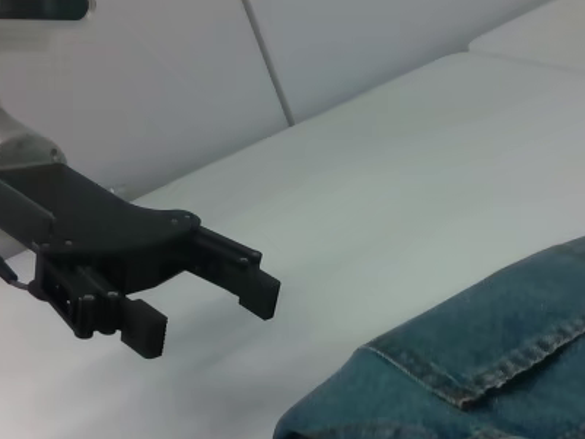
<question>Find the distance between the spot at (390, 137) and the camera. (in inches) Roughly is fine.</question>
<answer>30 inches</answer>
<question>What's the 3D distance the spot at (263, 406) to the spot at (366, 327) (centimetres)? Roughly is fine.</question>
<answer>8 centimetres</answer>
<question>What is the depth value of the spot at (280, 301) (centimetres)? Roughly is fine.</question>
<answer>57 centimetres</answer>
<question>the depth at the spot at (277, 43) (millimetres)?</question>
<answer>868 millimetres</answer>
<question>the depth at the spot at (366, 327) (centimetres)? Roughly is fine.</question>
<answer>50 centimetres</answer>
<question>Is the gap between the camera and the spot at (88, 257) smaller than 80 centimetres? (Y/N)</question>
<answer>Y</answer>
